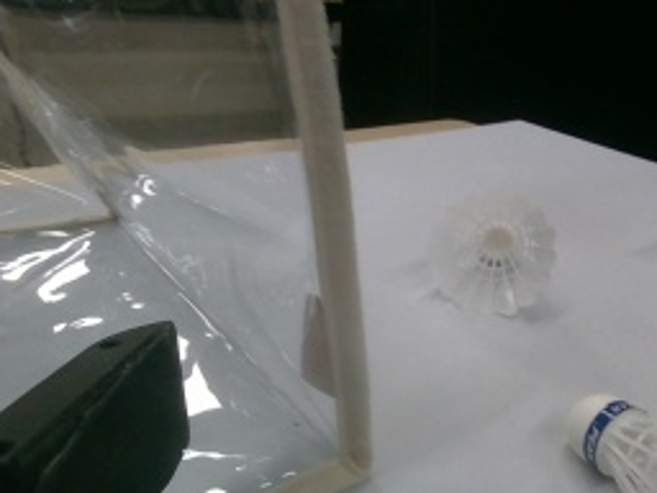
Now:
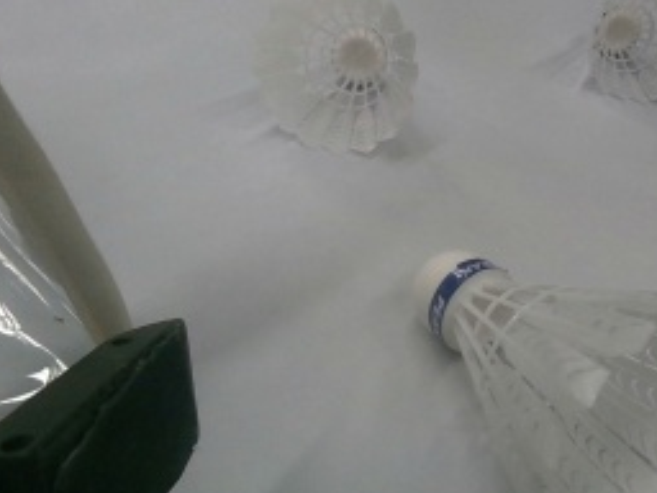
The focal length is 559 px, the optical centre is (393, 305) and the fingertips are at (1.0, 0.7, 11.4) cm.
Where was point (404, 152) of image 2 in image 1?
[537, 316]
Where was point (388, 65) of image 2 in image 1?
[525, 249]
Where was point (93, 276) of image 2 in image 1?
[360, 390]
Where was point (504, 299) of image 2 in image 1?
[652, 431]
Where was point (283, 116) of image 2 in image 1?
[443, 284]
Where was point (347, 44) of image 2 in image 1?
[489, 232]
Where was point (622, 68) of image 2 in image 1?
out of view
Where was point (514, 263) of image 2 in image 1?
[647, 407]
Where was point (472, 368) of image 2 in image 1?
[625, 488]
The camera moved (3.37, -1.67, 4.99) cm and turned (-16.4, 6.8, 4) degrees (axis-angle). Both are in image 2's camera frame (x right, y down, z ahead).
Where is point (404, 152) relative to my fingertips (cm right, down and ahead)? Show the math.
Same point in image 1: (537, 316)
Lens distortion: small
With the camera's turn undone = (537, 316) rotated by (16.4, -6.8, -4) degrees = (467, 146)
Disparity in x = 467 - 404 = 63 px
Pixels from centre = 467 - 393 = 74 px
Depth = (focal length * move right - pixels from centre * move ahead) / disparity = (559 * 3.37 - 74 * 4.99) / 63 = (1883.83 - 369.26) / 63 = 1514.57 / 63 = 24.0 cm
Right of the camera = (x - centre x) * depth / focal length = (404 - 393) * 24.0 / 559 = 0.5 cm
Down from the camera = (y - centre y) * depth / focal length = (152 - 305) * 24.0 / 559 = -6.6 cm
Offset = (right, down, depth) - fingertips = (0.5, -6.6, 24.0) - (1.0, 0.7, 11.4) = (-0.5, -7.3, 12.6) cm
Between the fingers? no
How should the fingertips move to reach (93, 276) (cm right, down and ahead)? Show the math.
Same point in image 1: (360, 390)
Lens distortion: small
With the camera's turn undone = (360, 390) rotated by (16.4, -6.8, -4) degrees = (293, 233)
Disparity in x = 293 - 93 = 200 px
Pixels from centre = 293 - 393 = -100 px
Depth = (focal length * move right - pixels from centre * move ahead) / disparity = (559 * 3.37 - (-100) * 4.99) / 200 = (1883.83 - (-499)) / 200 = 2382.83 / 200 = 11.9 cm
Right of the camera = (x - centre x) * depth / focal length = (93 - 393) * 11.9 / 559 = -6.4 cm
Down from the camera = (y - centre y) * depth / focal length = (276 - 305) * 11.9 / 559 = -0.6 cm
Offset = (right, down, depth) - fingertips = (-6.4, -0.6, 11.9) - (1.0, 0.7, 11.4) = (-7.4, -1.3, 0.5) cm
Between the fingers? no
